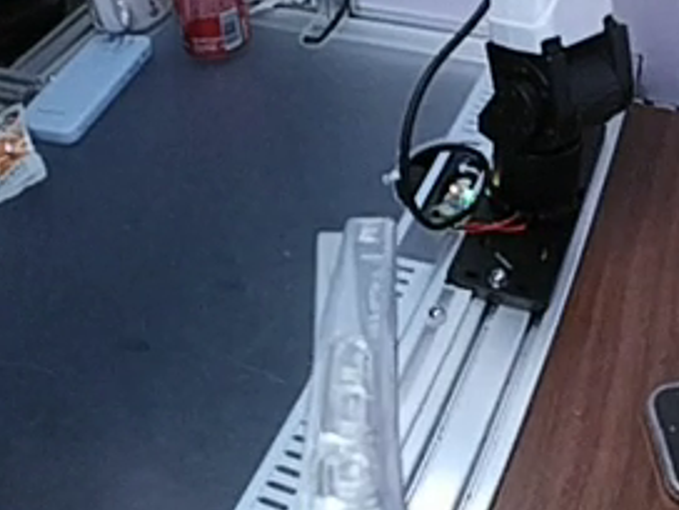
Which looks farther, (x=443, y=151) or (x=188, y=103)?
(x=188, y=103)

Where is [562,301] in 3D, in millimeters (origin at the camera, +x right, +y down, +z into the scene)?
(143, 31, 534)

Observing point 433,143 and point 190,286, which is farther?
point 433,143

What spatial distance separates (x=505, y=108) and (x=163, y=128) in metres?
0.316

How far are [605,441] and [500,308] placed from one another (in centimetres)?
11.4

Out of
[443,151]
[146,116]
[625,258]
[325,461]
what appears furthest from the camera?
[146,116]

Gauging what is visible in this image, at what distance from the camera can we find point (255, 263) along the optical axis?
22.86 inches

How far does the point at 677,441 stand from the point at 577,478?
0.201 ft

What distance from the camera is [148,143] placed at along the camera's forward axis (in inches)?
27.08

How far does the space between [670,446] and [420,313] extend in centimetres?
17.8

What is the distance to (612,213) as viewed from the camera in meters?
0.585

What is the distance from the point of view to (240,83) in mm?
738

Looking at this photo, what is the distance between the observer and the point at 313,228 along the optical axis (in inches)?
23.62

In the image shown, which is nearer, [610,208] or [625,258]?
[625,258]

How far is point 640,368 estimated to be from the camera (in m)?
0.491

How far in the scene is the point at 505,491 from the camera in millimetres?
447

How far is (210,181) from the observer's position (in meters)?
0.646

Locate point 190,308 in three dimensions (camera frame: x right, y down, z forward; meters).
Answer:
(-0.099, 0.036, 0.559)

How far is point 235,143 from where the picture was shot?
67.8cm

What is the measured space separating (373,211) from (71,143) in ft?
0.906

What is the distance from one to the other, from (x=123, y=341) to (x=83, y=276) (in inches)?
2.83

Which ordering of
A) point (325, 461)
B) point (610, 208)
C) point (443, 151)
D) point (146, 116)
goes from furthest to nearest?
point (146, 116), point (443, 151), point (610, 208), point (325, 461)

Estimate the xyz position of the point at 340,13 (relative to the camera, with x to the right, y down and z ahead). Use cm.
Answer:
(0.1, -23.1, 79.3)
